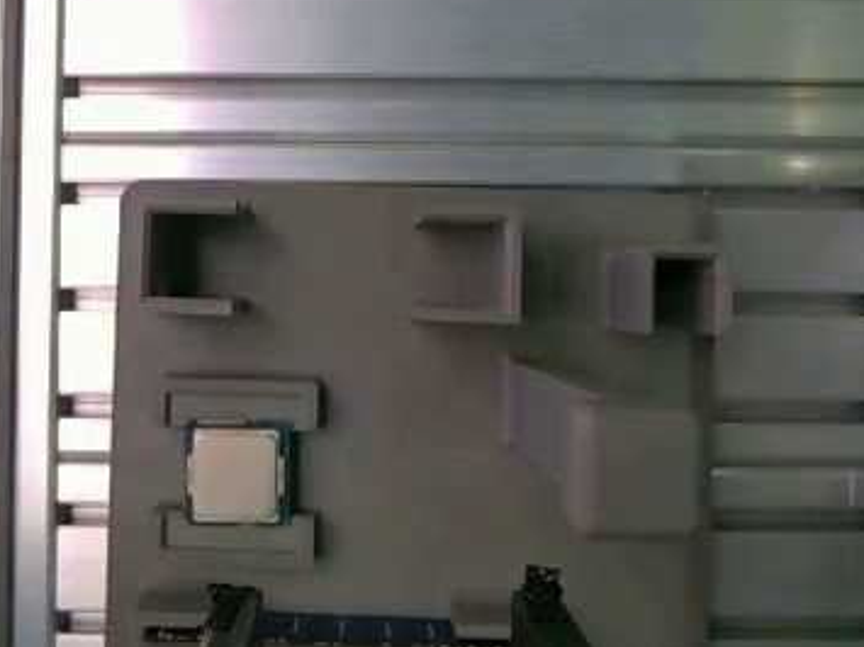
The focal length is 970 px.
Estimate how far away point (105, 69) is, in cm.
36.4
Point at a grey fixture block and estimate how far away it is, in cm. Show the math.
Position in the image: (655, 283)
Edge pixels: (604, 290), (731, 290)
Size in pixels = 731 - 604 = 127 px
True size: about 4.3 cm
Distance from the camera = focal length * true size / size in pixels = 970 * 4.3 / 127 = 32.8 cm
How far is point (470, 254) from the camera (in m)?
0.35
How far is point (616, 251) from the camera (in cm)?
33.6
